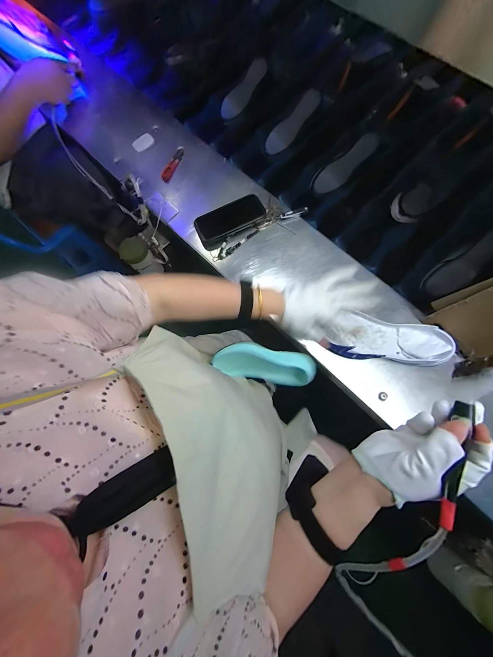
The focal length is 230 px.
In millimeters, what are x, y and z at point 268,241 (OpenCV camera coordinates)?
(51, -208, 561)

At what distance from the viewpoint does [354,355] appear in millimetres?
474

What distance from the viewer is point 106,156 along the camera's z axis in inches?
25.10

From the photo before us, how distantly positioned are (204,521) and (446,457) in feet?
0.736

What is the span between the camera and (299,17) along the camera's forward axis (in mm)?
769

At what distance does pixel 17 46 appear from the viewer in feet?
2.019

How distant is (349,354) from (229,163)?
0.563 meters

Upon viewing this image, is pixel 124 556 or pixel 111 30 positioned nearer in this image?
pixel 124 556

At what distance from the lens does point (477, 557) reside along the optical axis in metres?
0.447

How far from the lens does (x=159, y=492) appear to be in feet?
0.586

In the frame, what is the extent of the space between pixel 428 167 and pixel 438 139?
7.9 centimetres

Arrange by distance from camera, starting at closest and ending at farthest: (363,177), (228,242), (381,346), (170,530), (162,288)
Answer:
(170,530)
(162,288)
(381,346)
(228,242)
(363,177)

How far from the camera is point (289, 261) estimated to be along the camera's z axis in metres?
0.546

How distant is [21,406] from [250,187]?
2.054ft

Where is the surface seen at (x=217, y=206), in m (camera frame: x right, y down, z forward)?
(-0.074, -0.302, 0.582)

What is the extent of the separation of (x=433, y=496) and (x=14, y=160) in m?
1.120

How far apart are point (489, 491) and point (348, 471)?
399 mm

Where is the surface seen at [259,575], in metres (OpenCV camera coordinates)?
(0.011, 0.207, 0.194)

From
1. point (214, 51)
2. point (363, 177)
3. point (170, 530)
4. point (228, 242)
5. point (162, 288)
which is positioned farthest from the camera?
point (214, 51)

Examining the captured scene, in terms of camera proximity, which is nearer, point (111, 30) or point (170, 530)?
point (170, 530)

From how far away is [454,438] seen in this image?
0.721 ft

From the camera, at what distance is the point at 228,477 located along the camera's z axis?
0.207 m

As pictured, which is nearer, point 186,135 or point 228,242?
point 228,242
